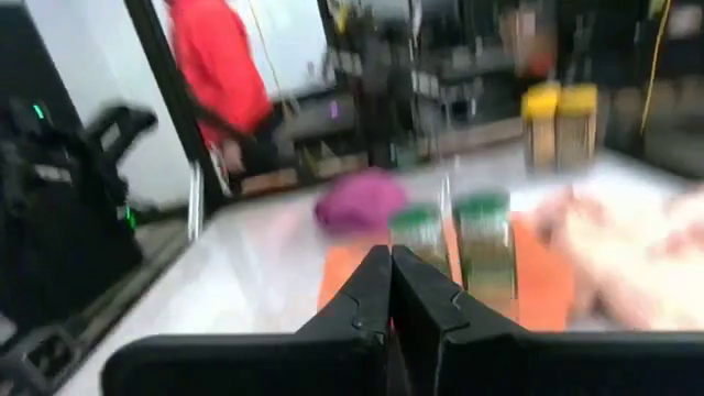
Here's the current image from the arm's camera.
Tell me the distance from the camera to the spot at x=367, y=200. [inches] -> Its depth is about 19 in.
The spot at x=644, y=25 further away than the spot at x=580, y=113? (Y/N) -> Y
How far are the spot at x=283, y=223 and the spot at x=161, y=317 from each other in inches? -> Looks like 10 in.
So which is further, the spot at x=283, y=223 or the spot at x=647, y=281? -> The spot at x=283, y=223 is the farther one.
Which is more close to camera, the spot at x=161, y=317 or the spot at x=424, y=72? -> The spot at x=161, y=317 sits closer.
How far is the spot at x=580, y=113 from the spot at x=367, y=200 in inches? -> My estimate is 13 in.
